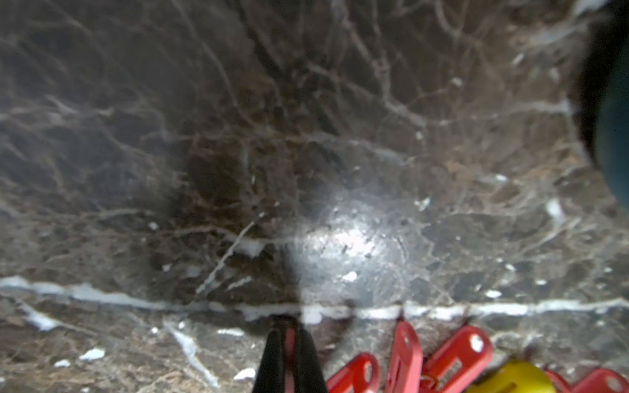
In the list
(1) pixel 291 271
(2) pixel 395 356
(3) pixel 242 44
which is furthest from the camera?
(2) pixel 395 356

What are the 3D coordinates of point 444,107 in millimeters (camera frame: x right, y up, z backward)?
(32, 21, -73)

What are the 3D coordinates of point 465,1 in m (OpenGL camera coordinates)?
(0.033, 0.040, -0.063)

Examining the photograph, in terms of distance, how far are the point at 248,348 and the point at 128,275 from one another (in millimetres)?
49

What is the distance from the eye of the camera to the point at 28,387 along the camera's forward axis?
0.299 ft

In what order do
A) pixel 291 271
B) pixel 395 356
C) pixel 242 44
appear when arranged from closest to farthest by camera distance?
pixel 242 44
pixel 291 271
pixel 395 356

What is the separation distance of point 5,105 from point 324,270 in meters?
0.091

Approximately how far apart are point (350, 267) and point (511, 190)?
5.2 cm

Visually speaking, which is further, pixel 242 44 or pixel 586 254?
pixel 586 254

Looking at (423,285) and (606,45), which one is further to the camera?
(423,285)

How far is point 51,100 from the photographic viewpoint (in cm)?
5.5

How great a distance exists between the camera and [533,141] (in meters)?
0.082

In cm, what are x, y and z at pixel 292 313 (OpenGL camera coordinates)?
(-0.8, -3.8, -9.6)

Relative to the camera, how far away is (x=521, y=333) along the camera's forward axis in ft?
0.398

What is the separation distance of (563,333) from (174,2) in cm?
17.3

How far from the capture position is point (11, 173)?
60 mm

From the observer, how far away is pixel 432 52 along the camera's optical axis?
67 mm

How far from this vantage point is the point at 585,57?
7.4 cm

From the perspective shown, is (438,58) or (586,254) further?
(586,254)

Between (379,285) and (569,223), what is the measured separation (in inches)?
2.47

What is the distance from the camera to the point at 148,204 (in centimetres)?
7.0

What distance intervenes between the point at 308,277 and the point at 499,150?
65mm

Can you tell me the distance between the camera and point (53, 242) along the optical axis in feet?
0.227
